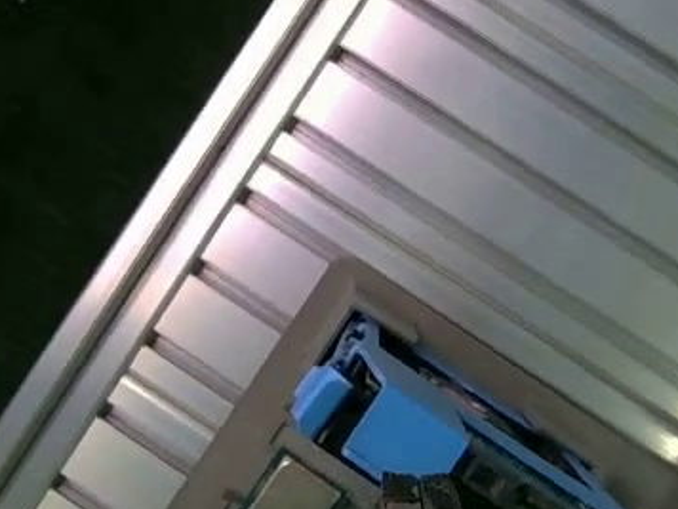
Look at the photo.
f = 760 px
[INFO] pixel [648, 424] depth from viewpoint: 35 cm
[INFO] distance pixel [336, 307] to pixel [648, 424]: 15 cm
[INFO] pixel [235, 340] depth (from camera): 36 cm
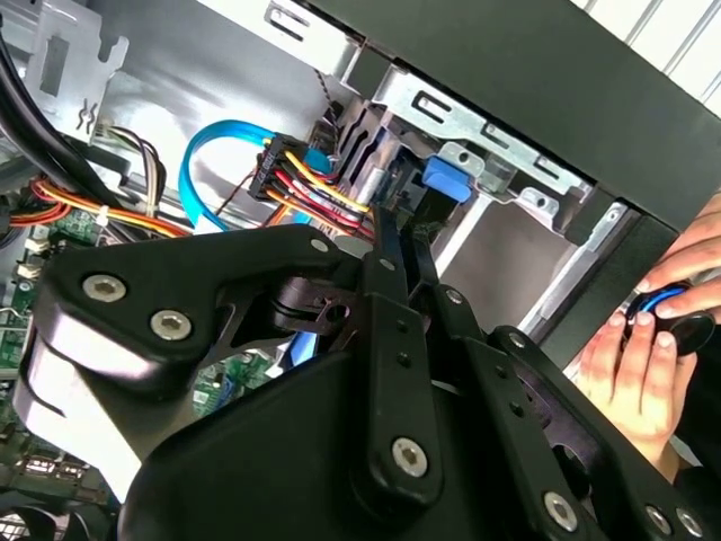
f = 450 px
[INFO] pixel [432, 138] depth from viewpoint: 16 cm
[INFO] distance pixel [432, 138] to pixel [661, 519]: 12 cm
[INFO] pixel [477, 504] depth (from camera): 7 cm
